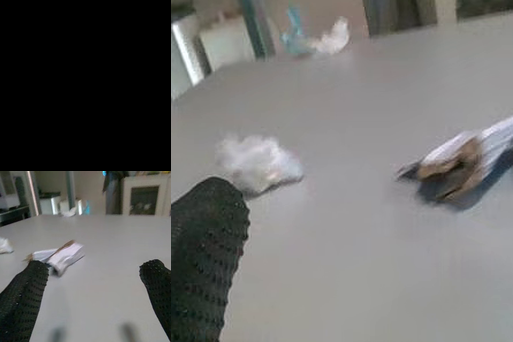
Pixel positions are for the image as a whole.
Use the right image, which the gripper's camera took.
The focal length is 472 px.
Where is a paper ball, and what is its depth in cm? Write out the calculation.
Location: (258, 161)
Endpoints: (219, 164), (300, 164)
Span in the image = 300 - 219 = 81 px
Actual span ~ 6.3 cm
Distance = focal length * actual span / span in the image = 472 * 6.3 / 81 = 36.7 cm
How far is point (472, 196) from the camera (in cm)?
30.1
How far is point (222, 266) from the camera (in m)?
0.087
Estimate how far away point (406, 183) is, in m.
0.339
